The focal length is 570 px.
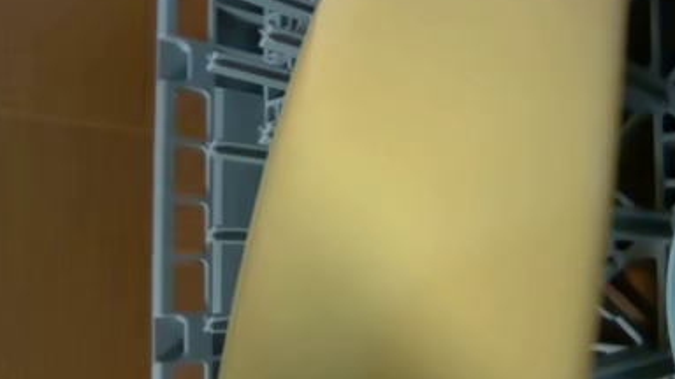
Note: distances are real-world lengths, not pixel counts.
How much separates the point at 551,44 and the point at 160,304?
0.341 metres

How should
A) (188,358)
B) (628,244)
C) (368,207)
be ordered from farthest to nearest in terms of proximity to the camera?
1. (188,358)
2. (628,244)
3. (368,207)

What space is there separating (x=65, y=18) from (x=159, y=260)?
28.5cm

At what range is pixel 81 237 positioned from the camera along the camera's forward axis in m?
0.507

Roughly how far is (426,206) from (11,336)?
502 millimetres

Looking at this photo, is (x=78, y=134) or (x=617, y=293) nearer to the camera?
(x=617, y=293)

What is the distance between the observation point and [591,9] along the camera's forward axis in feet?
0.228

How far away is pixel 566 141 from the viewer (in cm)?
6.6

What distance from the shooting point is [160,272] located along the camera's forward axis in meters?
0.368

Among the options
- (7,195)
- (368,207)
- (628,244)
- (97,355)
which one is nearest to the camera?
(368,207)

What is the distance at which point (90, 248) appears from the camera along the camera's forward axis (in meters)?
0.513

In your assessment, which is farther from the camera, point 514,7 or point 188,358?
point 188,358

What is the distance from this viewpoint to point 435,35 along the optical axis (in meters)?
0.071

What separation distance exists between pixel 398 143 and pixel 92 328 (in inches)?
20.35

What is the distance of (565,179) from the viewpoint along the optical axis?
6.5cm

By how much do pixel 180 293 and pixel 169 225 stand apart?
4.7cm

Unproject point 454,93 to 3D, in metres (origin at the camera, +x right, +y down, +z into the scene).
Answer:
(0.013, -0.011, 0.069)

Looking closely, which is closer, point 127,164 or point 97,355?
point 97,355

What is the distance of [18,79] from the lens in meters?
0.480

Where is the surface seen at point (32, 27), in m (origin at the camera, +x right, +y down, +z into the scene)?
(-0.273, -0.146, 0.493)

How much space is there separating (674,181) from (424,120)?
0.212m

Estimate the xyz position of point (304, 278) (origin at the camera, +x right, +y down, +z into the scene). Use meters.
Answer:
(-0.004, 0.010, 0.065)

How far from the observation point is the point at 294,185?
0.069 metres
